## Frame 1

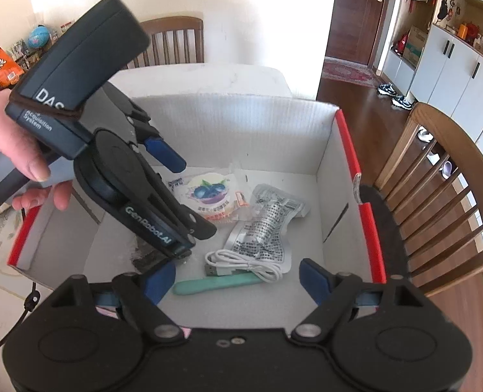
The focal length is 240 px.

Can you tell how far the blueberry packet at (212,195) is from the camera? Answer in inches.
About 9.0 inches
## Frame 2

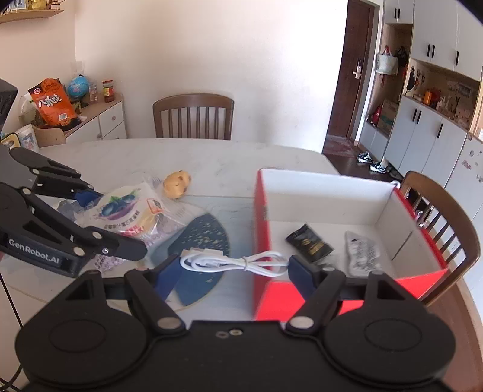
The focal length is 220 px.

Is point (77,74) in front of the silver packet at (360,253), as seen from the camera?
No
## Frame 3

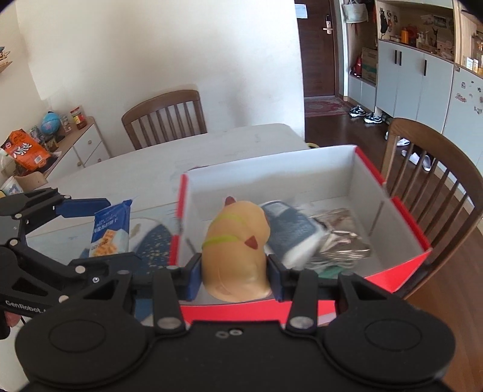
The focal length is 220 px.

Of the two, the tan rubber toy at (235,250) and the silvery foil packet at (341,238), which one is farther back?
The silvery foil packet
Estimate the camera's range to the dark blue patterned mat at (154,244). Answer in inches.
About 14.6 inches
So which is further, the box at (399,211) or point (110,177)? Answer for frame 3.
Point (110,177)
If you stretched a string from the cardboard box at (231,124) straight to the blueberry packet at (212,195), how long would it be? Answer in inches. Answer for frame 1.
About 3.1 inches
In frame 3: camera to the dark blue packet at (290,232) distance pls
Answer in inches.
About 9.4 inches
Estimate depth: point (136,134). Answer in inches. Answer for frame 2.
About 49.8 inches
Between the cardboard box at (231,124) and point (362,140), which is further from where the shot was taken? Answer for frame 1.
Point (362,140)
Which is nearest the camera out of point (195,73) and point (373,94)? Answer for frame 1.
Point (195,73)
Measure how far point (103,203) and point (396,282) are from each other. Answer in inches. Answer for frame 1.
About 5.1 inches
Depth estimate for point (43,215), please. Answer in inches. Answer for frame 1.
About 6.1 inches
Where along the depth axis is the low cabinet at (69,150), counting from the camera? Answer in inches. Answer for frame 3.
About 33.8 inches
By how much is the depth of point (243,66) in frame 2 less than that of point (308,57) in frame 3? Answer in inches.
49.0 inches
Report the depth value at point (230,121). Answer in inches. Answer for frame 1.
About 9.6 inches
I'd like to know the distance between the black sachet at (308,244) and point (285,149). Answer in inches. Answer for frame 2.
About 15.4 inches
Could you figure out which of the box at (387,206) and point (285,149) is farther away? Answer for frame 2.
Point (285,149)
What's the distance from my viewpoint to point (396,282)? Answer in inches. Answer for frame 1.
About 2.9 inches
